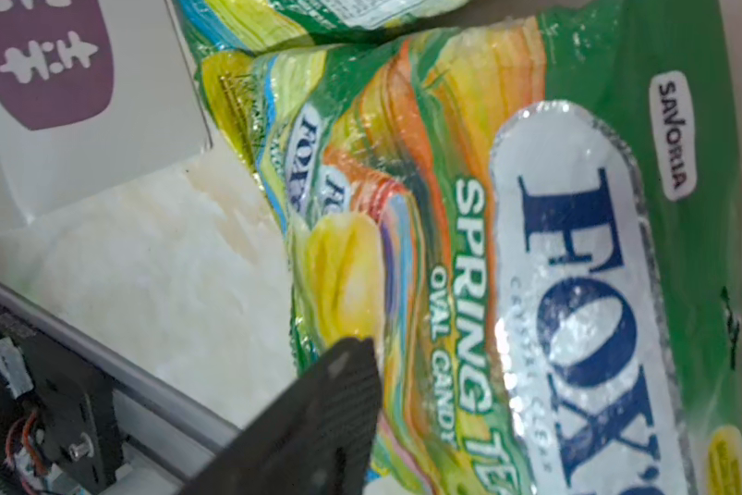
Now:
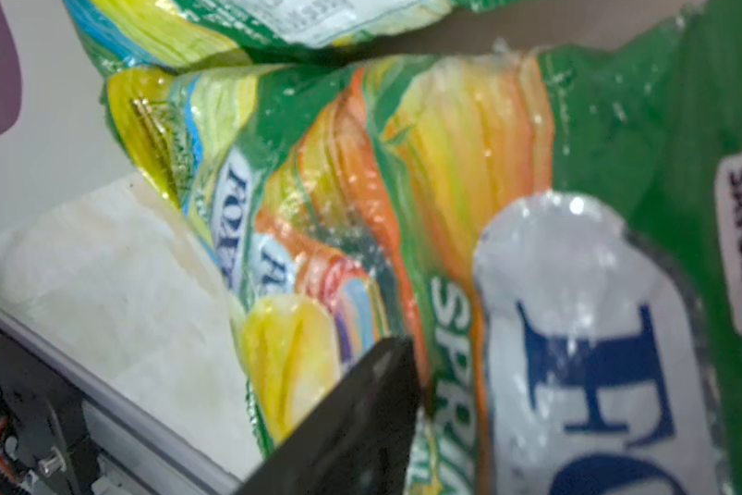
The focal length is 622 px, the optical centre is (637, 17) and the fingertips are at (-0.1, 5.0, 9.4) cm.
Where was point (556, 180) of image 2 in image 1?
[546, 94]
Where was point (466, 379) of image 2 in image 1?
[479, 250]
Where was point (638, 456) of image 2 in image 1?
[598, 278]
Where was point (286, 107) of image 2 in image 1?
[349, 70]
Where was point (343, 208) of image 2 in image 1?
[391, 141]
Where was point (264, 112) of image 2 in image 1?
[331, 76]
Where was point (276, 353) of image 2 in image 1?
[333, 259]
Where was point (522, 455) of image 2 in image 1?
[520, 287]
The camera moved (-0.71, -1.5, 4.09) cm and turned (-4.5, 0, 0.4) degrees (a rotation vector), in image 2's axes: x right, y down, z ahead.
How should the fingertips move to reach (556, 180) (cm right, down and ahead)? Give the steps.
In image 1: (546, 94)
Lens distortion: small
With the camera's turn undone = (546, 94) rotated by (4.5, 0, -0.4) degrees = (547, 45)
Parallax in y = 45 − 180 = -135 px
Pixels from centre = 45 − 17 = 28 px
Depth = (focal length × move down − pixels from centre × move ahead) / parallax = (622 × (-1.5) − 28 × 4.09) / (-135) = (-933 − 114.52) / (-135) = -1047.52 / (-135) = 7.8 cm
Right of the camera = (x − centre x) × depth / focal length = (556 − 637) × 7.8 / 622 = -1.0 cm
Down from the camera = (y − centre y) × depth / focal length = (180 − 17) × 7.8 / 622 = 2.0 cm
Offset = (right, down, depth) − fingertips = (-1.0, 2.0, 7.8) − (-0.1, 5.0, 9.4) = (-0.9, -3.0, -1.6) cm
Would the fingertips close on that exact spot? no
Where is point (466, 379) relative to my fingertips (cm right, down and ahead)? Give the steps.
In image 1: (479, 250)
Lens distortion: small
With the camera's turn undone = (479, 250) rotated by (4.5, 0, -0.4) degrees = (484, 197)
Parallax in y = 197 − 379 = -182 px
Pixels from centre = 197 − 17 = 180 px
Depth = (focal length × move down − pixels from centre × move ahead) / parallax = (622 × (-1.5) − 180 × 4.09) / (-182) = (-933 − 736.2) / (-182) = -1669.2 / (-182) = 9.2 cm
Right of the camera ≈ -2.5 cm
Down from the camera ≈ 5.0 cm
Offset = (right, down, depth) − fingertips = (-2.5, 5.0, 9.2) − (-0.1, 5.0, 9.4) = (-2.4, 0.0, -0.2) cm
Would the fingertips close on that exact spot? maybe
